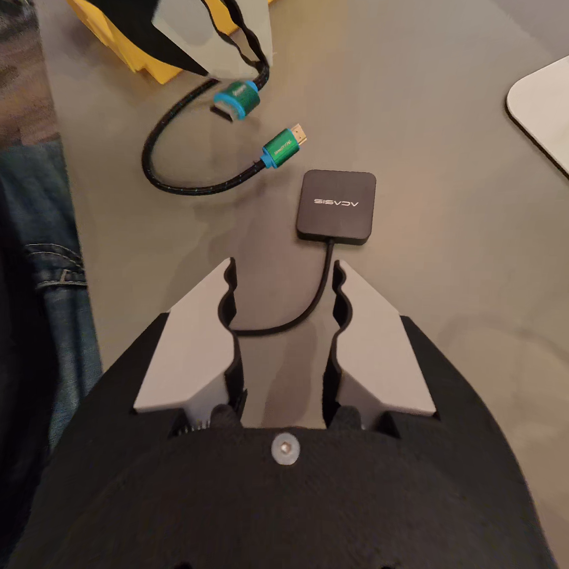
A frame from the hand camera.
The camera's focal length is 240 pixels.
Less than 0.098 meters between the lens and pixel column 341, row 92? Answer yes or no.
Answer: no
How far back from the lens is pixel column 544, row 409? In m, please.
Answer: 0.158 meters
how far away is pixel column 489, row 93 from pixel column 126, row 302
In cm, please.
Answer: 37.6 centimeters
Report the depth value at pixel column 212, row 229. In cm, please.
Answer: 21.9 centimeters
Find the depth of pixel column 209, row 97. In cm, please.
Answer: 25.6 centimeters
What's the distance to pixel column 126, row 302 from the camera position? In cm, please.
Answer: 21.2 centimeters
